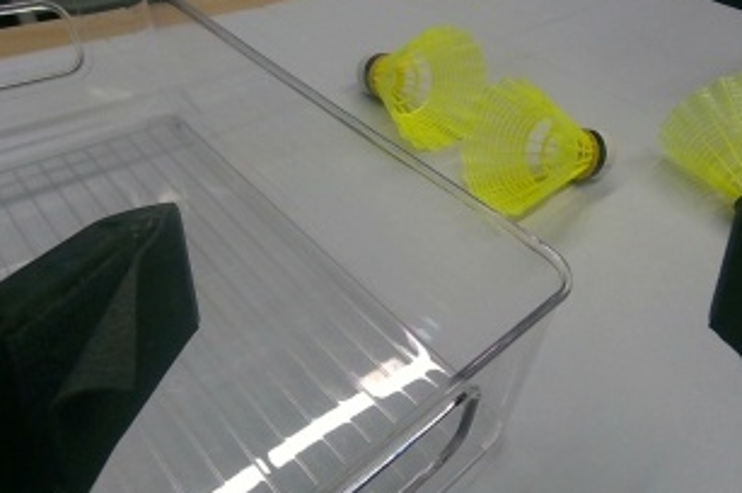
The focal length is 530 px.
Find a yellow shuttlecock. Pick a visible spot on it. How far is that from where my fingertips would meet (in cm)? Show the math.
Where the fingertips would meet: at (451, 234), depth ≈ 10.8 cm
Yellow shuttlecock: at (426, 80), depth ≈ 28.4 cm
Forward = object depth - fingertip depth = 28.4 - 10.8 = 17.6 cm
Right of the fingertips ≈ -0.6 cm
Down from the fingertips ≈ -9.1 cm
Distance = sqrt(forward^2 + right^2 + down^2) = sqrt(17.6^2 + (-0.6)^2 + (-9.1)^2) = 19.8 cm
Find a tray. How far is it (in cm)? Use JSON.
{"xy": [102, 107], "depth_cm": 27.6}
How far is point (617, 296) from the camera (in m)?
0.231
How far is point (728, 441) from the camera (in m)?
0.186
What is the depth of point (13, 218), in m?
0.231
